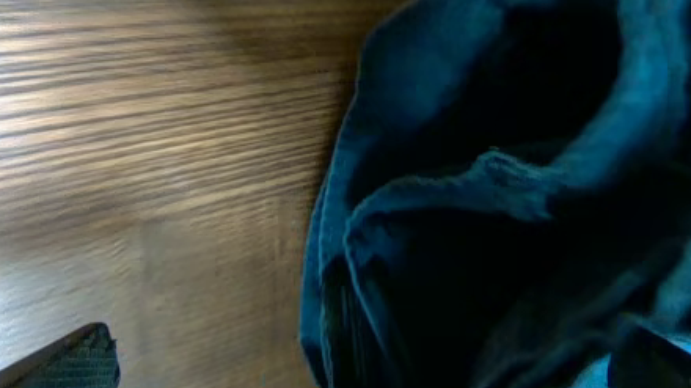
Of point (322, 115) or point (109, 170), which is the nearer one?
point (109, 170)

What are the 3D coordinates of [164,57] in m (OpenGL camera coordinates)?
(-0.040, 0.031, -0.114)

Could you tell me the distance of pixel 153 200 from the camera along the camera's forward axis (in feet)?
0.404

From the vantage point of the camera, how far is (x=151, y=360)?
0.137 metres

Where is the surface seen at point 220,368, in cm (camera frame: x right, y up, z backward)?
(-3.5, -4.9, -14.9)

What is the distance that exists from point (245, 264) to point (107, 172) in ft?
0.146

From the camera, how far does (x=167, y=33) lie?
4.43 inches

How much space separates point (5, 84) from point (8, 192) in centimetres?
2.2

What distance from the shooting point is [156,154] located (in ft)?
0.394

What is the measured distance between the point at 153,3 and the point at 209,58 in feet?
0.055

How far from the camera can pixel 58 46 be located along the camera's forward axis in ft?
0.337

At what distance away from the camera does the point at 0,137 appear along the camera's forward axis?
10.3cm

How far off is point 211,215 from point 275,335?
0.046 metres

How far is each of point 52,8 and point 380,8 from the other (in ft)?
0.260

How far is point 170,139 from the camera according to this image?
0.121 m

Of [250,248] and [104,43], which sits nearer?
[104,43]

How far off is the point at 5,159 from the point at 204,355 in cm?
7.2

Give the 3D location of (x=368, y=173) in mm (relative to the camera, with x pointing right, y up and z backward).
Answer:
(7, 6, -143)

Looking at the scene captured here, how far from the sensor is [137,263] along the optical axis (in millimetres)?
126

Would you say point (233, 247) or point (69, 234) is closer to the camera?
point (69, 234)

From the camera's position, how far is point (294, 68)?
5.16 inches
